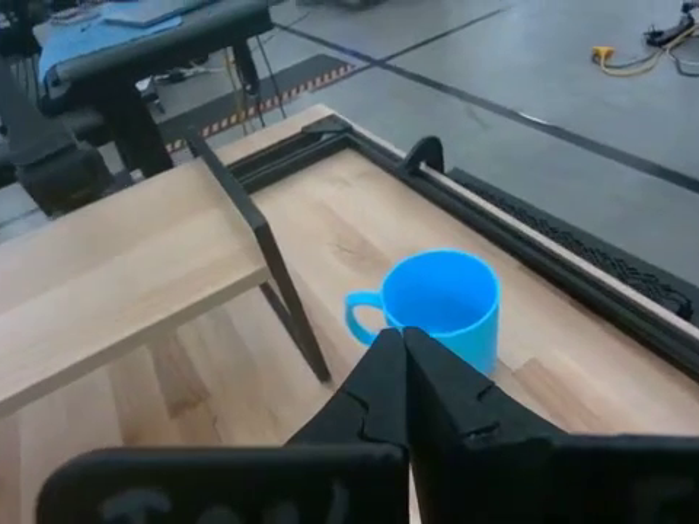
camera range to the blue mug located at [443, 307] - 39.1 cm
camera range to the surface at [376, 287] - 48.6 cm
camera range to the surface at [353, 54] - 334.0 cm
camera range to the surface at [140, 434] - 41.1 cm
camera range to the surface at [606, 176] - 186.9 cm
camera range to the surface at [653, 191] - 175.6 cm
